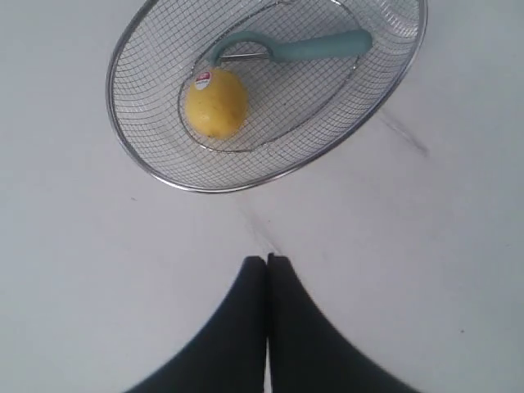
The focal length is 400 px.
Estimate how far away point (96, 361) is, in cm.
38.6
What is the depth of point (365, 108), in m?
0.41
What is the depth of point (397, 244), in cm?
39.6
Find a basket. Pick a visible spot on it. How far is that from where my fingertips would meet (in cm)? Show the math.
Where the fingertips would meet: at (266, 285), depth ≈ 12.0 cm
Basket: at (148, 168), depth ≈ 36.7 cm
Ahead = object depth - fingertip depth = 36.7 - 12.0 = 24.7 cm
Right of the fingertips ≈ -10.3 cm
Down from the fingertips ≈ -4.1 cm
Straight-line distance = √(ahead² + right² + down²) = √(24.7² + (-10.3)² + (-4.1)²) = 27.1 cm
